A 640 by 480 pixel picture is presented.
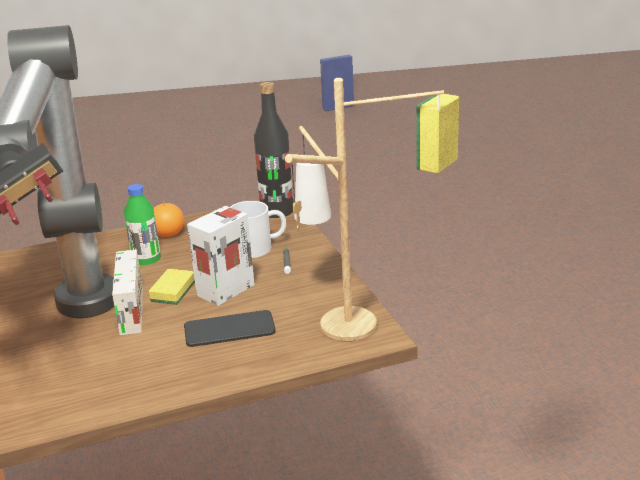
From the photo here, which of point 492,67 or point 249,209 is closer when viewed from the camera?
point 249,209

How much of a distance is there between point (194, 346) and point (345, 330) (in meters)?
0.269

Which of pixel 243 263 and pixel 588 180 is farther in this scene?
pixel 588 180

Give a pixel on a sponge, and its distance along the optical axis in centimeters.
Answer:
[172, 286], 175.4 centimeters

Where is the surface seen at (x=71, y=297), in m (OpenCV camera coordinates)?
(-0.468, 0.108, 1.718)

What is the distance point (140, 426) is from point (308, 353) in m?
0.311

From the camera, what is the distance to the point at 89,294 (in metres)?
1.721

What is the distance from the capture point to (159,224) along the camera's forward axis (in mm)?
1955

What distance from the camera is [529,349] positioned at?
2.684m

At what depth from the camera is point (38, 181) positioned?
134.6 cm

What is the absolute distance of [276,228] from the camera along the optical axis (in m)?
2.007

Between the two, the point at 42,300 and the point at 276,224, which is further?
the point at 276,224

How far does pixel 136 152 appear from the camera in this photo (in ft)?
13.863

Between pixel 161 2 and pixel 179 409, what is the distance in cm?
373.1

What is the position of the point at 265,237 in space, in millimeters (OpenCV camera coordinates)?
(-113, -5, 1889)

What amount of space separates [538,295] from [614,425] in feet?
2.155

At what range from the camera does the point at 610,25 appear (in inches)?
203.19

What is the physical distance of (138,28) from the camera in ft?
15.954
